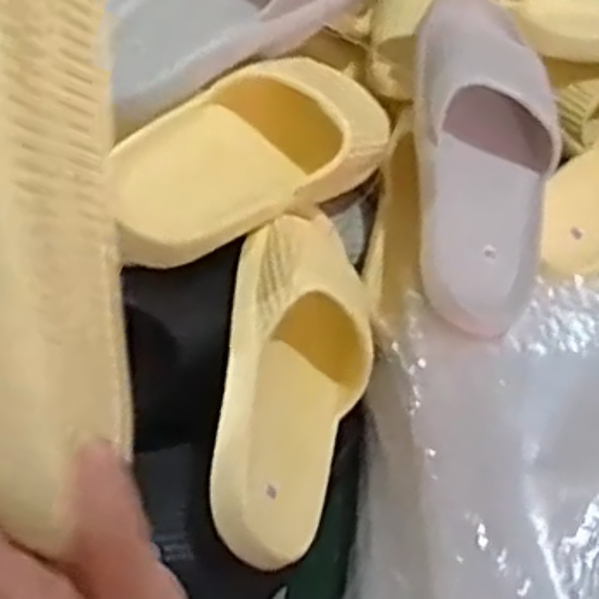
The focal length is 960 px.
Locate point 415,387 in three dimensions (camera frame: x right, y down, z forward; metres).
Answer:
(0.073, 0.056, 0.599)

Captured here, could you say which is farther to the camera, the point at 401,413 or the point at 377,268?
the point at 377,268

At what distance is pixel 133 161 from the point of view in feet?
1.896

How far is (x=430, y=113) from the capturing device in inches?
25.48

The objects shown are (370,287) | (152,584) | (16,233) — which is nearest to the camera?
(16,233)

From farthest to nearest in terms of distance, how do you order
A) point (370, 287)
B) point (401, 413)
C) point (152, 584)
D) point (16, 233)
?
point (370, 287)
point (401, 413)
point (152, 584)
point (16, 233)

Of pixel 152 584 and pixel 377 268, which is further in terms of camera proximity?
pixel 377 268

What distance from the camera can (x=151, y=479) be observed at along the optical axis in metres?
0.581

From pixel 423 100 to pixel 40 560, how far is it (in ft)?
1.522

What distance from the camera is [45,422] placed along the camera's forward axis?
0.265 meters

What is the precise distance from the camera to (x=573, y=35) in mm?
768

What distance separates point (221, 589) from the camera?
0.566m

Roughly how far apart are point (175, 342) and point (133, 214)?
0.084m

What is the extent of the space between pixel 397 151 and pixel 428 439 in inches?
8.78

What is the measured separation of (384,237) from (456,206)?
77 mm

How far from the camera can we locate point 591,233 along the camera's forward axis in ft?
2.300

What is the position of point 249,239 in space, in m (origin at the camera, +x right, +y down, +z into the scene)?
(-0.031, -0.038, 0.625)

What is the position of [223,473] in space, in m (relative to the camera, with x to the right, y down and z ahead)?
(-0.042, 0.098, 0.539)

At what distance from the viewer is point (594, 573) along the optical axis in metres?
0.551

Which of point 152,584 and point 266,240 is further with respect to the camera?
point 266,240

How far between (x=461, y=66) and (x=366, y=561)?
32.9cm

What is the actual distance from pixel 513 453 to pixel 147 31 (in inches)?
13.91

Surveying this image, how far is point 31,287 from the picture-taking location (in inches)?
10.10
